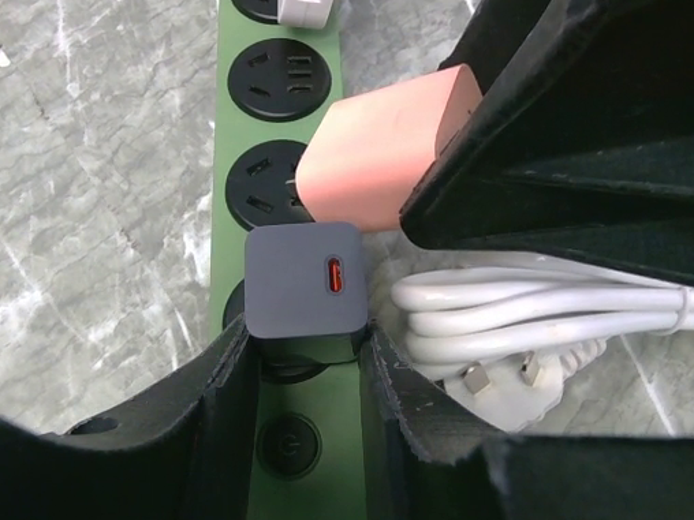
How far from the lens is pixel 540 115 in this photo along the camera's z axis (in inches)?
3.59

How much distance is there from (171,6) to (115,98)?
5.5cm

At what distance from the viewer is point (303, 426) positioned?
0.476ft

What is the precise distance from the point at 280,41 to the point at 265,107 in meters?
0.031

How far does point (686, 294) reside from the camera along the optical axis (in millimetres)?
167

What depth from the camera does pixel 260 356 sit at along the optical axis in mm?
121

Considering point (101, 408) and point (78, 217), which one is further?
point (78, 217)

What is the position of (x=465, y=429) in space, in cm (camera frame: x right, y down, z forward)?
(1.7, 2.4, 7.6)

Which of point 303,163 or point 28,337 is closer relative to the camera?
point 303,163

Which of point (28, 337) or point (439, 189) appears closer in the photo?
point (439, 189)

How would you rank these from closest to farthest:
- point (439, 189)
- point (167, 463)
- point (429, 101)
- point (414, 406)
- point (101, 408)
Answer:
point (167, 463) → point (414, 406) → point (439, 189) → point (429, 101) → point (101, 408)

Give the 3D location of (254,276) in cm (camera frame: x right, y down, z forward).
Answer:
(-2.2, 0.4, 12.6)

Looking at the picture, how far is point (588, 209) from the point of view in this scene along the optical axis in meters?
0.109

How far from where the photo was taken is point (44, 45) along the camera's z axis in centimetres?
22.6

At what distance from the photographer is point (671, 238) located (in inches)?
4.05

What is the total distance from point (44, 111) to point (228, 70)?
0.084m

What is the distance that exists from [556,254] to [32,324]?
0.168m

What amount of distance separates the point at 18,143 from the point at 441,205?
0.177m

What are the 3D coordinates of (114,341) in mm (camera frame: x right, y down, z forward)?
(-80, 28, 180)

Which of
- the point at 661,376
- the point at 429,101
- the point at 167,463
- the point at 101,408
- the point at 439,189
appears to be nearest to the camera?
the point at 167,463

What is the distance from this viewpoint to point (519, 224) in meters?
0.118

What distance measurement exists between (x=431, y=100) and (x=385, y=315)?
0.081 m

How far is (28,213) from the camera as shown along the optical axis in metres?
0.195
